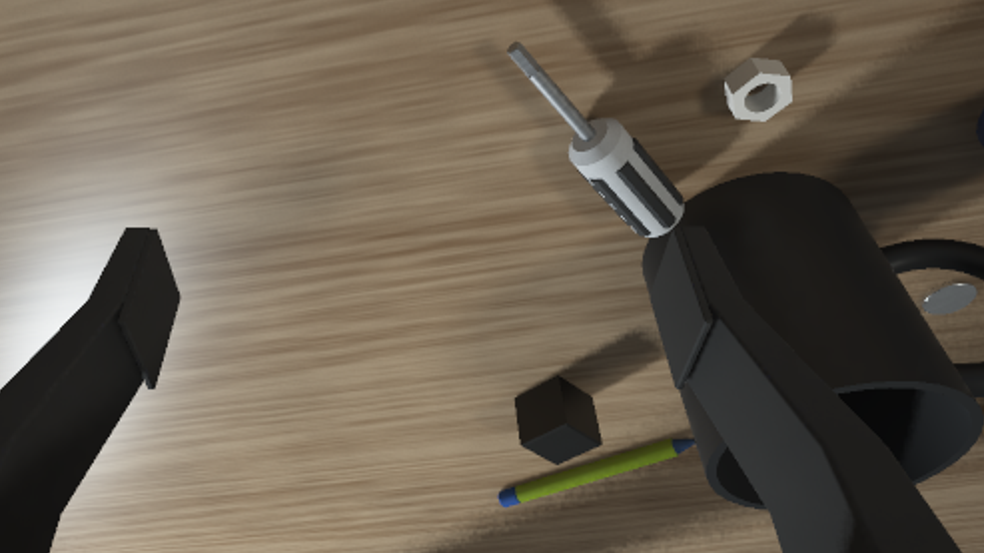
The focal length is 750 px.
By how much, and which way, is the pen off to the side of the gripper? In m, please. Round it.
0.09 m right.
Along the tool's pointing axis, how far past the tip is the nut? In m, please. Round it.
0.08 m.
If we only count the gripper's forward direction, how far is the pen from the fingertips? In m, please. Round it.
0.08 m.
what is distance of the screwdriver to the camera
In m, please. Round it.
0.22 m.
